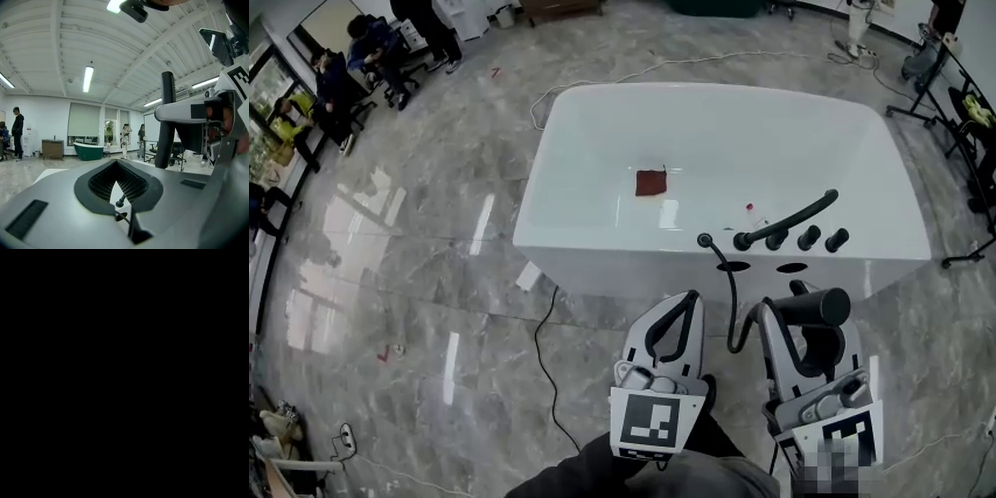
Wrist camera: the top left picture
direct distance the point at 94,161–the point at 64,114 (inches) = 95
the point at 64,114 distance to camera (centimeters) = 262
